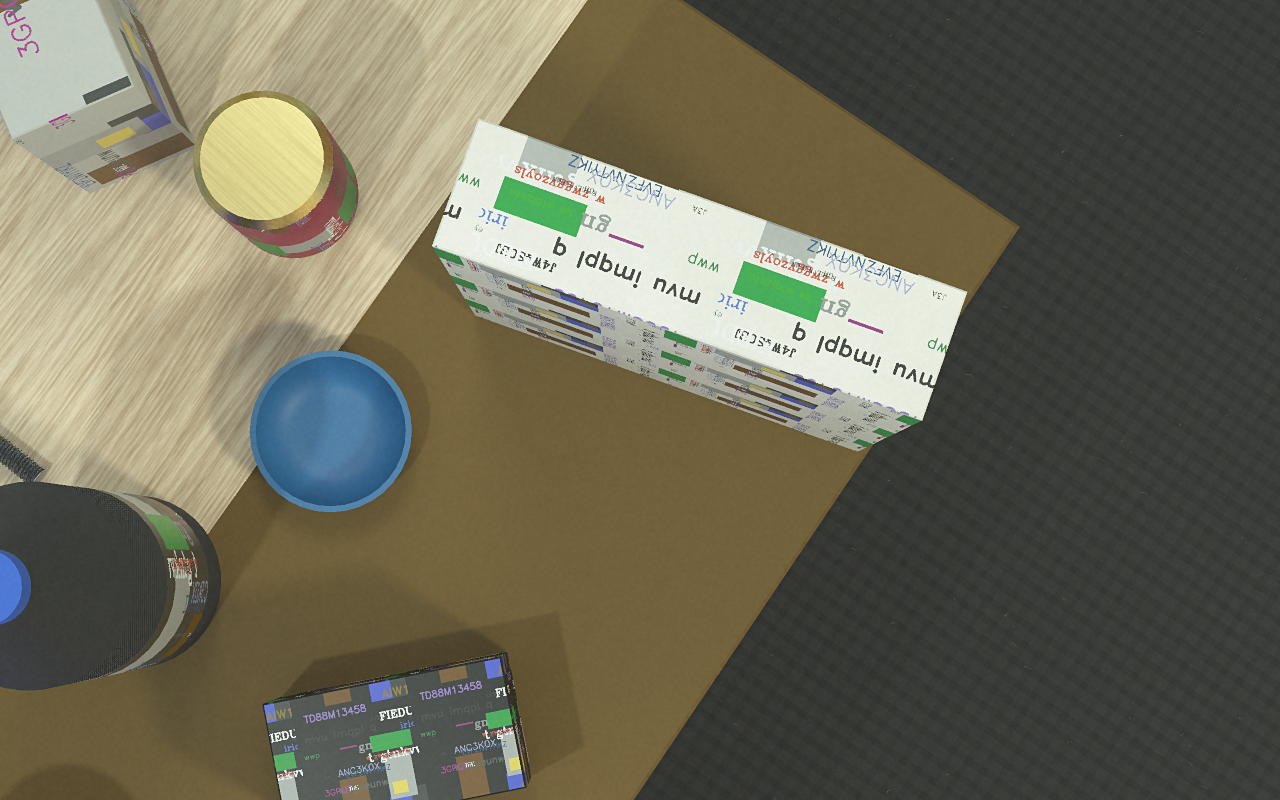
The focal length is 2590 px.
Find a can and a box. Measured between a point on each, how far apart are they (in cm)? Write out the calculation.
Can: at (275, 174), depth ≈ 121.1 cm
Box: at (693, 291), depth ≈ 103.6 cm
Offset across the image ≈ 20.2 cm
Depth offset = 121.1 - 103.6 = 17.5 cm
Total distance = √(offset across the image² + depth offset²) = √(20.2² + 17.5²) = 26.7 cm
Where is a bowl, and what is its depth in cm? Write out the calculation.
Position in the image: (330, 431)
Edge pixels: (273, 488), (387, 374)
Size in the image = √((387 - 273)² + (488 - 374)²) = 161 px
Real size ≈ 8.1 cm
Distance from the camera = focal length × real size / size in the image = 2590 × 8.1 / 161 = 130.3 cm
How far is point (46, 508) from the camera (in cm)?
107.1
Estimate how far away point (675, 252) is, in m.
1.037
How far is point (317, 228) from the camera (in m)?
1.260
